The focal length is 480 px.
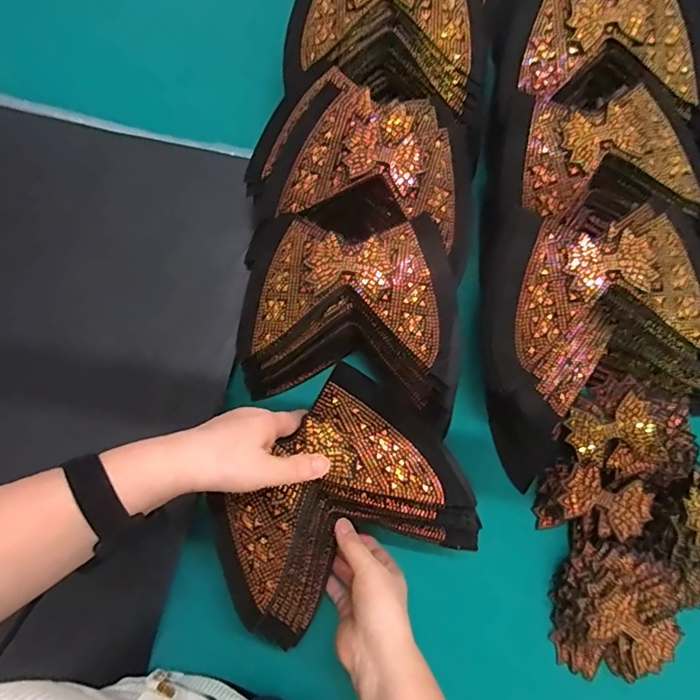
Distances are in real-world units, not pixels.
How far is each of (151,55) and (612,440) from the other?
783 mm

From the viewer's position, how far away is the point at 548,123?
18.33 inches

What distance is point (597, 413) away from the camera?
0.47 meters

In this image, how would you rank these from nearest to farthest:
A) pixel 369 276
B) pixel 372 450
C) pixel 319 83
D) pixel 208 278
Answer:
pixel 372 450, pixel 369 276, pixel 319 83, pixel 208 278

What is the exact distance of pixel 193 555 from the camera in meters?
0.47

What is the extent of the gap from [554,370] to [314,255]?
0.25 metres

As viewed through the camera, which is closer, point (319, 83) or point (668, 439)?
point (668, 439)

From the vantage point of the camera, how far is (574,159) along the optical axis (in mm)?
457

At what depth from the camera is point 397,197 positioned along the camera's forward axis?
0.48 metres

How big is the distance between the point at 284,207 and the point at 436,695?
0.44 metres

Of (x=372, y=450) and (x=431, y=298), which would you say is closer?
(x=372, y=450)

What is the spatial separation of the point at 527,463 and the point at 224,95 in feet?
2.36

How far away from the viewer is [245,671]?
1.486 ft

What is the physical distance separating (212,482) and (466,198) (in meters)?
0.37

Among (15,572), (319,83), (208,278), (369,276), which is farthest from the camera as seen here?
(208,278)

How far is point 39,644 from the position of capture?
448mm

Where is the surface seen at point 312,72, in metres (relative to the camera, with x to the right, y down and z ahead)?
(-0.038, -0.284, 0.502)

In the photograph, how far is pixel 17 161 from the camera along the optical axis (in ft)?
2.04

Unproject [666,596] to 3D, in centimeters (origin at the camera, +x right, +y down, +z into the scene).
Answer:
(28.9, 22.5, 43.0)

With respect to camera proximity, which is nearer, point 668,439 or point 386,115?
point 668,439

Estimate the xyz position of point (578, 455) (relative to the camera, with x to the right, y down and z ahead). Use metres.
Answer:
(0.223, 0.102, 0.464)

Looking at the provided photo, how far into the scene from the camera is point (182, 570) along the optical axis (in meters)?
0.47

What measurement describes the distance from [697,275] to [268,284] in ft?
1.30
